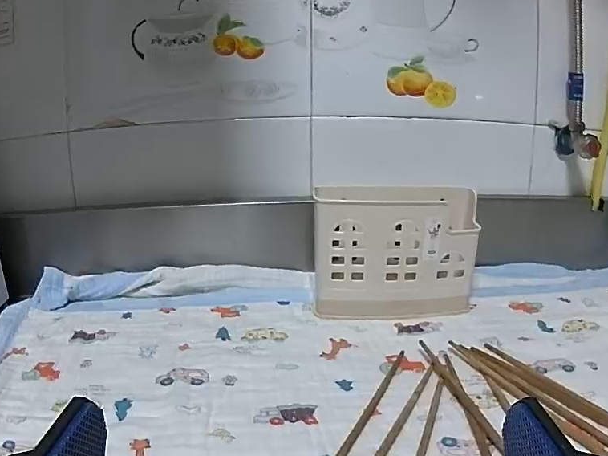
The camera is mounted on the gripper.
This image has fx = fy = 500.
[request] Relative to the cartoon-print cloth at 229,401, tell me if the cream plastic utensil holder at 394,248 is right or left in the image.
[reply] right
[request] In this photo, would you say the cream plastic utensil holder at 394,248 is down or up from the cartoon-print cloth at 229,401?
[reply] up
[request] Is the cream plastic utensil holder at 394,248 wider than 8cm across? (Y/N)
[reply] Y.
